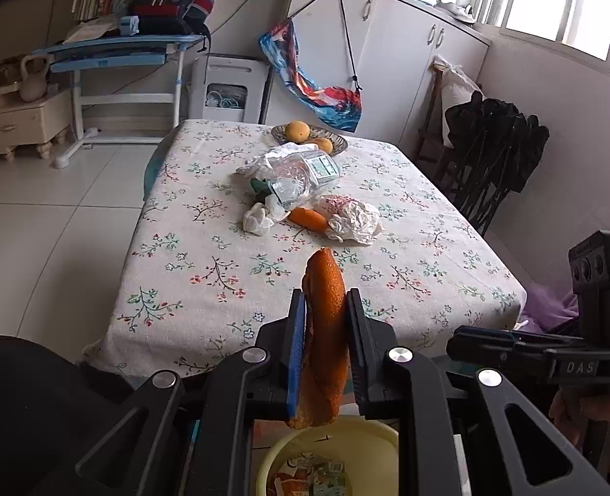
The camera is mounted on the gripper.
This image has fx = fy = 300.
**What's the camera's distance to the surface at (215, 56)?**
108.8 cm

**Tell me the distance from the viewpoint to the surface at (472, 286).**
32.6 cm

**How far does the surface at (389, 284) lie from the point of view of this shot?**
30.8 cm

